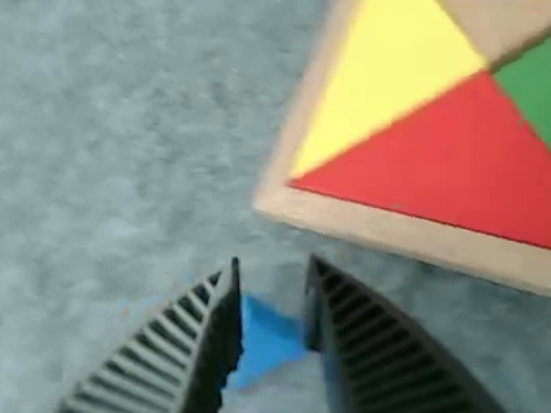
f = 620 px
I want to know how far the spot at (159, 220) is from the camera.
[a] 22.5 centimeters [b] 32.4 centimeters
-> a
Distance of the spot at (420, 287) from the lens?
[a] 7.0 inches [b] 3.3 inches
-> a
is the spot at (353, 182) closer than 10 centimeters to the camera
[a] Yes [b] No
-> b
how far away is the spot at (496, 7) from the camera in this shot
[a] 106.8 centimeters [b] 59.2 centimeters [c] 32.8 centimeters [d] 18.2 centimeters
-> d
